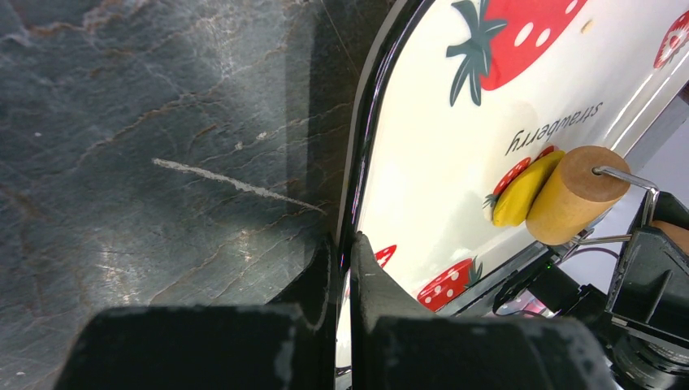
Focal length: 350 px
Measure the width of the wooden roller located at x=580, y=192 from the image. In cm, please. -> 4.1cm
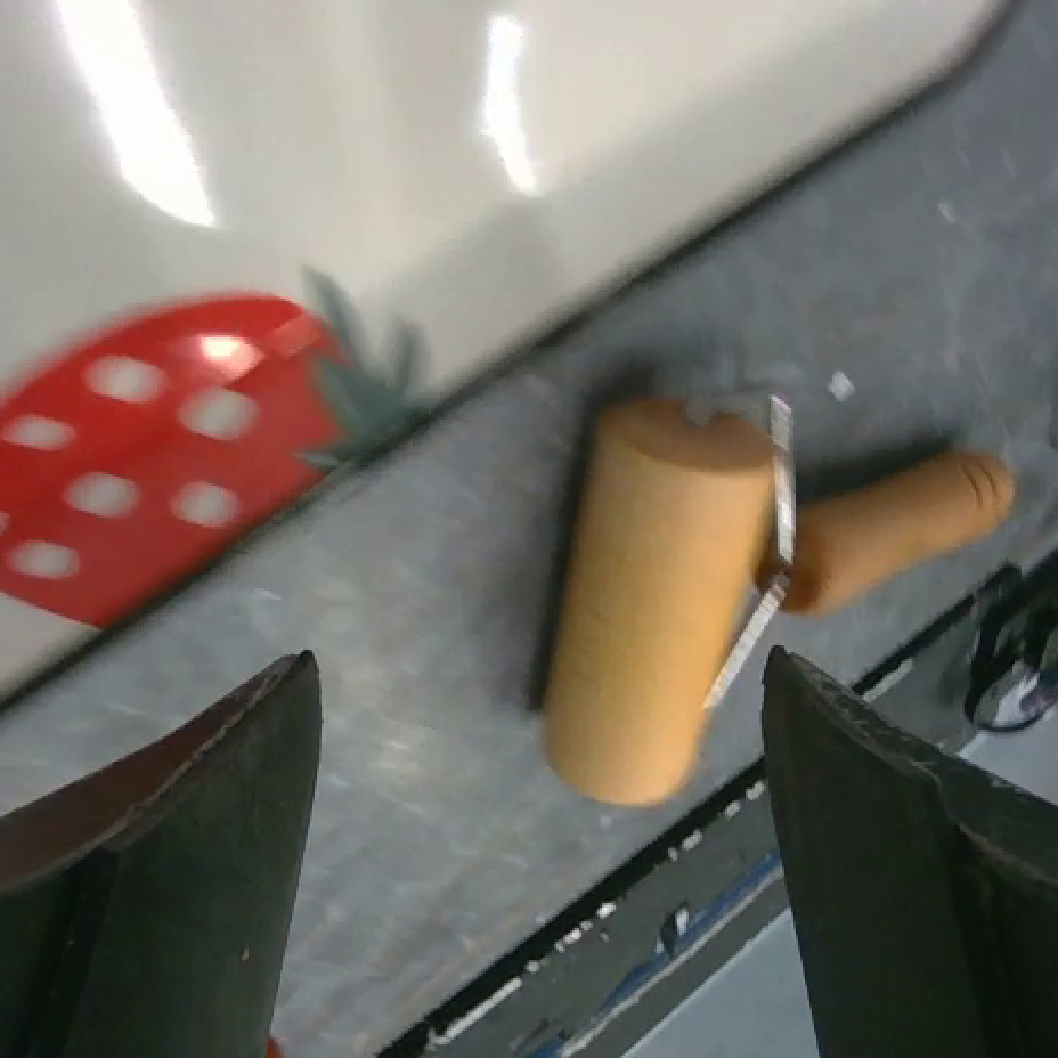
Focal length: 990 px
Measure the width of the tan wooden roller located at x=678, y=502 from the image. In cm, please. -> 4.0cm
